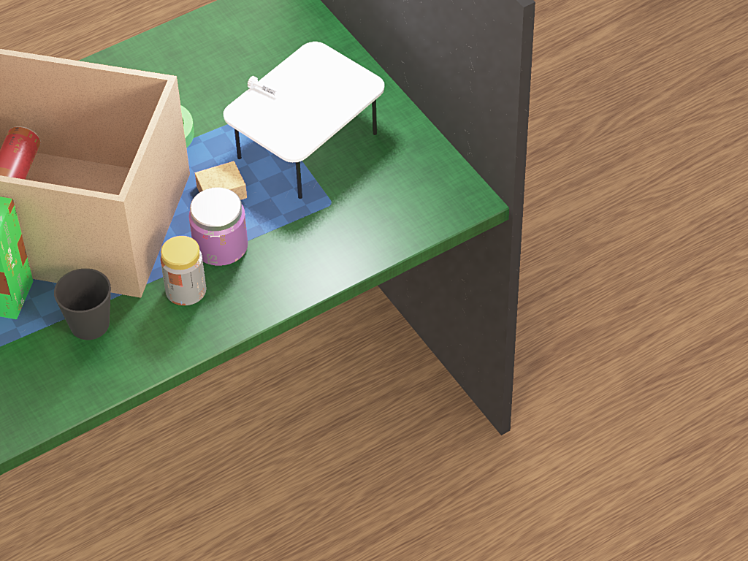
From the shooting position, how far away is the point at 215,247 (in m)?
2.98

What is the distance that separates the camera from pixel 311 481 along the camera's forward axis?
11.469 feet

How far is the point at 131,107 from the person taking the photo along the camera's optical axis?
3.03 m

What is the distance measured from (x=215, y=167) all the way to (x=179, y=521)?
0.70 metres

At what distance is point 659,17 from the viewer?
423.5 centimetres

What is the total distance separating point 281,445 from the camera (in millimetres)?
3547

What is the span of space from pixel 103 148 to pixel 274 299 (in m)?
0.40

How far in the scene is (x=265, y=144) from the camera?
9.934 feet

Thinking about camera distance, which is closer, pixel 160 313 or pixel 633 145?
pixel 160 313

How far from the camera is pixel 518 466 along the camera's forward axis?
11.507 feet

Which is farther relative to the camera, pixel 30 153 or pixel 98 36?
pixel 98 36

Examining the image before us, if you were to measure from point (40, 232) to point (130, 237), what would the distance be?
0.14 m

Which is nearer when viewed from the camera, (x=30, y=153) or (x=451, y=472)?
(x=30, y=153)

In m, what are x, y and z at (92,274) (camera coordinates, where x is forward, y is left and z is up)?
(2.913, 0.419, 0.009)

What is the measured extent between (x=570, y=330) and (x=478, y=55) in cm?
90.5

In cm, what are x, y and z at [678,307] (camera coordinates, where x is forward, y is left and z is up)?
(372.8, -57.9, -5.2)

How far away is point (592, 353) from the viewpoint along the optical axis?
3663mm
